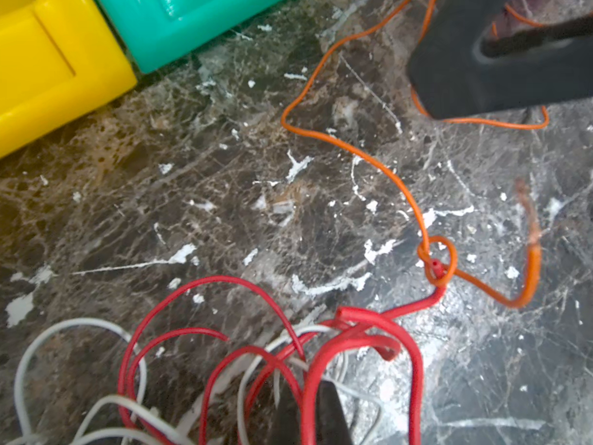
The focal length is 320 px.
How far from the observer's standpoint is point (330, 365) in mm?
124

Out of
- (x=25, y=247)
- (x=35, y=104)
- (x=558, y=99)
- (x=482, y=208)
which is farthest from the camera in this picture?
(x=482, y=208)

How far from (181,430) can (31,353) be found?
0.182 ft

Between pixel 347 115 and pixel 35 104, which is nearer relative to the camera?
pixel 35 104

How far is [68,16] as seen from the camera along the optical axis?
3.71 inches

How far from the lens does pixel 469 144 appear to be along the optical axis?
154mm

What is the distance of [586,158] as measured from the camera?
16.1cm

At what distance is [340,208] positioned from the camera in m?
0.139

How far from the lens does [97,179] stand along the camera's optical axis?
129 millimetres

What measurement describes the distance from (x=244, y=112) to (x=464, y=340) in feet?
0.428

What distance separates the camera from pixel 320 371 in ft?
0.274

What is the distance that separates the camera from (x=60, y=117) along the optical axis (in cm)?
10.4

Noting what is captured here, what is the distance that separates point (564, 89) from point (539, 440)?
134mm

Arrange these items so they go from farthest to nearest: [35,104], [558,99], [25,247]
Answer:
[25,247], [35,104], [558,99]

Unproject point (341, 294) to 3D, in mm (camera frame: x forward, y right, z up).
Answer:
(131, 19, -27)

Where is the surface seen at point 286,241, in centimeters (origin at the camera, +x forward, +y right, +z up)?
(13.3, -0.4, -0.7)

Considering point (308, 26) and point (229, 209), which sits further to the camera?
point (308, 26)

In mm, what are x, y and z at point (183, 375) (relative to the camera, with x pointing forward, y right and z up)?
(118, -40, -51)

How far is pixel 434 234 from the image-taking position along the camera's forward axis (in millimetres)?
142

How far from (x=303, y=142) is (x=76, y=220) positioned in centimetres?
9.4

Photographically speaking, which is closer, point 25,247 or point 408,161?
point 25,247

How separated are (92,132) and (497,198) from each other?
0.179 m

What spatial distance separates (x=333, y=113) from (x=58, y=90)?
0.102 meters
